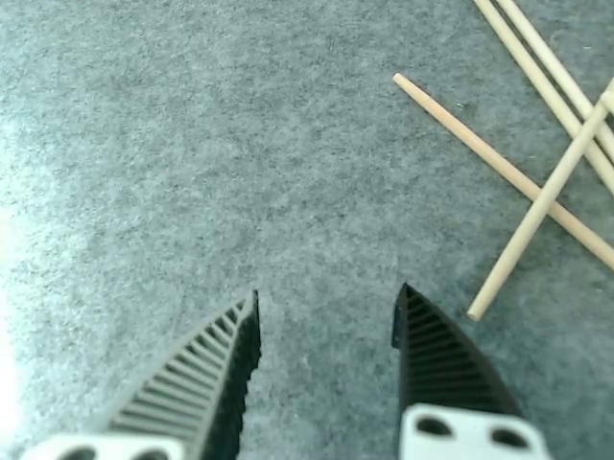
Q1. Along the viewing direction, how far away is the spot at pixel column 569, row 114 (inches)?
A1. 6.5 in

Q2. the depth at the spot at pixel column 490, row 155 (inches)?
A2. 6.5 in

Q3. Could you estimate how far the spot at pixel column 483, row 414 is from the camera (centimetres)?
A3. 7.9 cm

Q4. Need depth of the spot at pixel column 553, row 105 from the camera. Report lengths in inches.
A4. 6.7 in

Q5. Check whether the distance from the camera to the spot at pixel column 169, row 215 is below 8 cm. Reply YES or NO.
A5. NO

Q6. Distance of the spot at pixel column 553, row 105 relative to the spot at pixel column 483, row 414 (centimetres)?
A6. 13.9 cm

